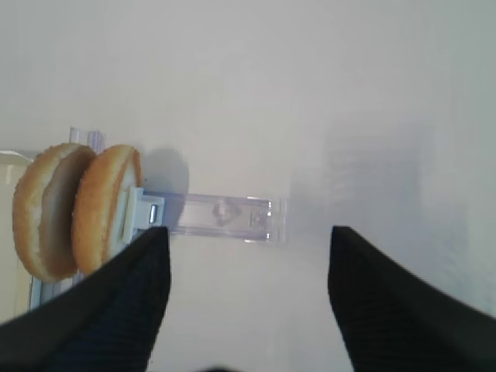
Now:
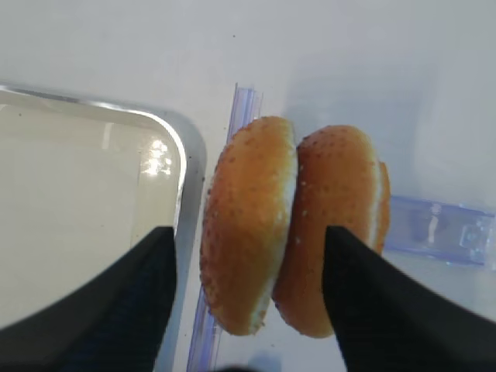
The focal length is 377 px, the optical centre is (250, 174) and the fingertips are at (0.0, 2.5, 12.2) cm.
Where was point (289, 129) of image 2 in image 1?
[68, 148]
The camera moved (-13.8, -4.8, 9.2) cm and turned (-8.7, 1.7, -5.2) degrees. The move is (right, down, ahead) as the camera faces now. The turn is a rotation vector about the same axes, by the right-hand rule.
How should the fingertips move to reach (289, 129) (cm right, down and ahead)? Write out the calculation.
Match in image 1: (68, 148)
Lens distortion: small
Corrected for the turn = (68, 148) rotated by (8.7, -1.7, 5.2) degrees = (55, 71)
Disparity in x = 55 − 289 = -234 px
Pixels from centre = 55 − 250 = -195 px
Depth = (focal length × move right − pixels from centre × move ahead) ÷ disparity = (377 × (-13.8) − (-195) × 9.2) ÷ (-234) = (-5202.6 − (-1794)) ÷ (-234) = -3408.6 ÷ (-234) = 14.6 cm
Right of the camera = (x − centre x) × depth ÷ focal length = (289 − 250) × 14.6 ÷ 377 = 1.5 cm
Down from the camera = (y − centre y) × depth ÷ focal length = (129 − 174) × 14.6 ÷ 377 = -1.7 cm
Offset = (right, down, depth) − fingertips = (1.5, -1.7, 14.6) − (0.0, 2.5, 12.2) = (1.5, -4.2, 2.4) cm
Between the fingers? no
